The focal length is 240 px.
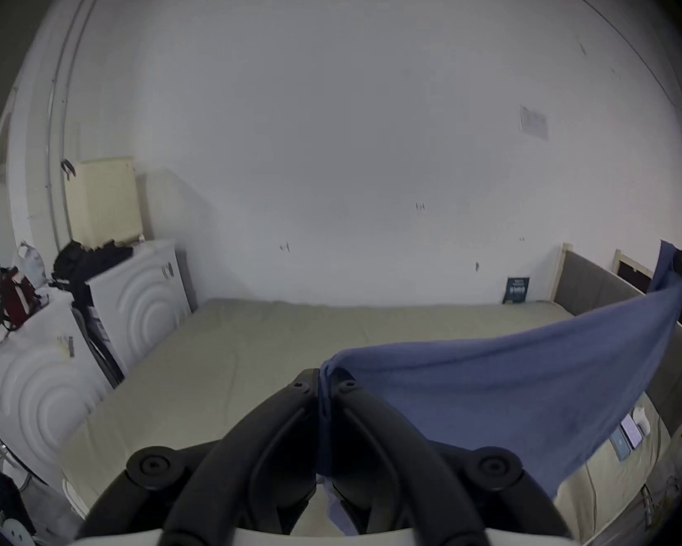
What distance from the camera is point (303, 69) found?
777 millimetres

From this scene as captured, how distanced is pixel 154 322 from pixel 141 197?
78.0 cm

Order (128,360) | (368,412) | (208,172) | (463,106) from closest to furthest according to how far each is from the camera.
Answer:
(368,412), (128,360), (463,106), (208,172)

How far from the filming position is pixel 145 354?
725 millimetres

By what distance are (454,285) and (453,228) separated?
27.8cm

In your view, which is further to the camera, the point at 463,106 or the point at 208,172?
the point at 208,172

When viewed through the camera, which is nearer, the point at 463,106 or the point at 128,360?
the point at 128,360

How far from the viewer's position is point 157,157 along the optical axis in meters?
0.93

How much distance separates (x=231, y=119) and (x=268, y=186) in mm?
396

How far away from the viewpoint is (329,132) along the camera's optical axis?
2.889ft

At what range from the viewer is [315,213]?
1.00m

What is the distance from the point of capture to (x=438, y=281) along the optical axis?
107.1cm

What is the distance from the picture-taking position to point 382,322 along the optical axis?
1014 millimetres

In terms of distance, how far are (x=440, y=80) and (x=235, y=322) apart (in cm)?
144.0

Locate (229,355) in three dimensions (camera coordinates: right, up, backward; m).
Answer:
(-0.405, -0.305, -0.766)

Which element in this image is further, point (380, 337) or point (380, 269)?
point (380, 269)

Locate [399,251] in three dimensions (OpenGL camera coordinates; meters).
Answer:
(0.266, 0.095, -1.037)

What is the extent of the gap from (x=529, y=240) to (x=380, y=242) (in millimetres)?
805

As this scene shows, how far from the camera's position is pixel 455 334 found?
0.91m

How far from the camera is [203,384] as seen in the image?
24.28 inches

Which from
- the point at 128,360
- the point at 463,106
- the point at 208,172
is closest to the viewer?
the point at 128,360

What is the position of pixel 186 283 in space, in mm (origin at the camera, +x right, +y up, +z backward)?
(-892, -68, -1169)

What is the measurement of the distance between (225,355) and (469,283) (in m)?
1.13
